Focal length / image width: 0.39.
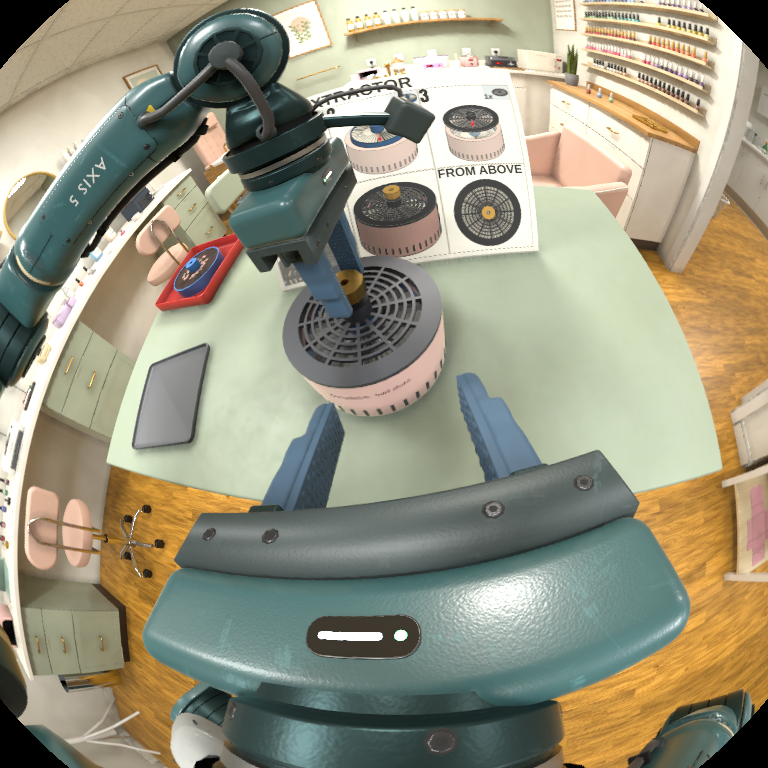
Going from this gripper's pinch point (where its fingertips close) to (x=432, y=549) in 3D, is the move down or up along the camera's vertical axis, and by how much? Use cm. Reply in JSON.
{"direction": "down", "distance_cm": 2.0}

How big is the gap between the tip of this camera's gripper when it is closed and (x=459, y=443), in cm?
17.4

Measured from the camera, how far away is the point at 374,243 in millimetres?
413

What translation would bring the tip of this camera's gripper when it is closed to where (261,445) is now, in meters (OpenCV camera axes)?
(-0.162, 0.067, 0.200)

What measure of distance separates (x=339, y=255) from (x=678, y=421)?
1.432 feet

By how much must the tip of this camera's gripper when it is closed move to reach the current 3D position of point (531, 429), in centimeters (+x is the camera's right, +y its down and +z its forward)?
(15.0, 3.7, 13.7)

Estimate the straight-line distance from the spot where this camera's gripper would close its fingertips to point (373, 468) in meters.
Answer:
0.178

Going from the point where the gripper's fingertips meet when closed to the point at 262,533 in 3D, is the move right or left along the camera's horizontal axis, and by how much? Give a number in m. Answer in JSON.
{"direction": "left", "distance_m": 0.036}

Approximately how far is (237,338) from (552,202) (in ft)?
2.089

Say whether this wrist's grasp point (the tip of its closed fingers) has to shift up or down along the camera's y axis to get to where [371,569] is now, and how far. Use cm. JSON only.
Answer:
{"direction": "down", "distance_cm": 2.3}

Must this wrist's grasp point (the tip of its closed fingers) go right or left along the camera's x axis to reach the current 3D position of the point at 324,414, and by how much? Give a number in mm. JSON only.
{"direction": "left", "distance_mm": 36}

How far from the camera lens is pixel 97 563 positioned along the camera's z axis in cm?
111.8

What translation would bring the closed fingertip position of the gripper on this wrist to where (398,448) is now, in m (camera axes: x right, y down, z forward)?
(0.008, 0.058, 0.162)

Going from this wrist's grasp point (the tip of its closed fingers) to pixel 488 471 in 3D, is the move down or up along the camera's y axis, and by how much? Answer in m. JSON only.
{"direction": "down", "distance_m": 0.018}

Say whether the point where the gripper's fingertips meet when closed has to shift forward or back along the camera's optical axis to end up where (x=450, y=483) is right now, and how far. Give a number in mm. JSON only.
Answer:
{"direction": "forward", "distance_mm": 134}

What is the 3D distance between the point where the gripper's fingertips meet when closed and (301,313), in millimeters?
209

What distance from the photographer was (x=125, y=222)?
1491 mm

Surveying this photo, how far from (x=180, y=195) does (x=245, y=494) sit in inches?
97.00

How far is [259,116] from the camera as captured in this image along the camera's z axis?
10.2 cm

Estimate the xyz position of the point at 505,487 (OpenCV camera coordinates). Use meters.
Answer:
(0.026, 0.022, 0.058)
